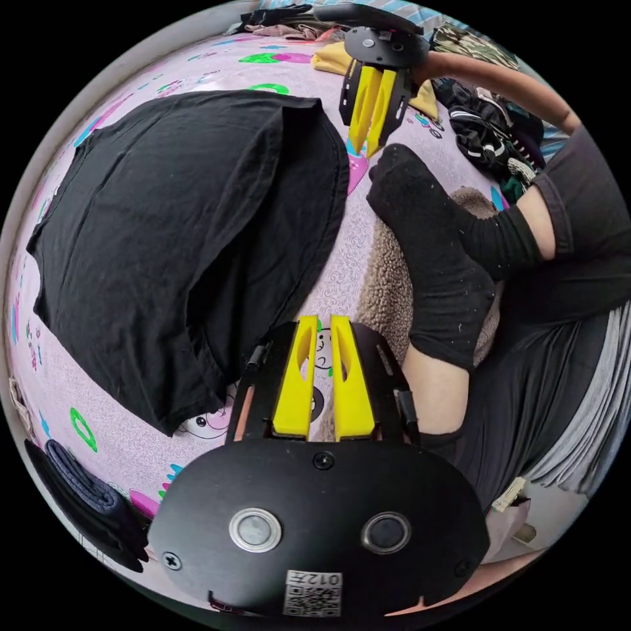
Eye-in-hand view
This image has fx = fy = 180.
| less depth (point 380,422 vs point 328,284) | Point 380,422. |
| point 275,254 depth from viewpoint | 198 mm. |
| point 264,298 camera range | 198 mm. |
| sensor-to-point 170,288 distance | 171 mm. |
